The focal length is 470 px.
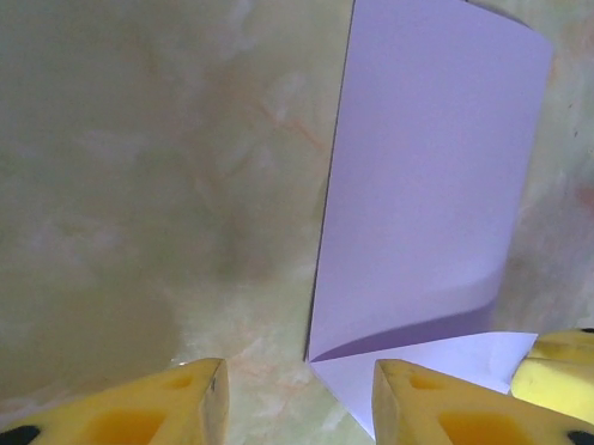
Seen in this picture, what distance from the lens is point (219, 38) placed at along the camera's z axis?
3.47 inches

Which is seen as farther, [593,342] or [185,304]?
[593,342]

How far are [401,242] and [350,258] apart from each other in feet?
0.072

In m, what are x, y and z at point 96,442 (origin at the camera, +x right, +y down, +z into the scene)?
(-0.030, 0.033, 0.070)

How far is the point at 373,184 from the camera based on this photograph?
0.127 m

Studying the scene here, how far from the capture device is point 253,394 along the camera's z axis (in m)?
0.117

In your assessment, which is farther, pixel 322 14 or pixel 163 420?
pixel 322 14

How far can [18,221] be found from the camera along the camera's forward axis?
0.243 ft

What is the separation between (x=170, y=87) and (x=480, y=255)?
0.135m

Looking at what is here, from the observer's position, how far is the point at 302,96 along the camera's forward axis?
0.342ft

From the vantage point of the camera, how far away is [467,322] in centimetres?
18.2

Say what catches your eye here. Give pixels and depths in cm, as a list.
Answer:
- table (91, 158): 7.9 cm
- folded paper (426, 182): 14.3 cm

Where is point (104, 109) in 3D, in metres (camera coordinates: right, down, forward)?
(-0.032, -0.019, 0.078)

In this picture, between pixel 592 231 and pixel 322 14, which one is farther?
pixel 592 231

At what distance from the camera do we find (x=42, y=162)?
0.074 m

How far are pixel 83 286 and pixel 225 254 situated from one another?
0.029 m

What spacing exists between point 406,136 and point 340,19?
0.131 ft

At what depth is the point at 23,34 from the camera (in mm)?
68
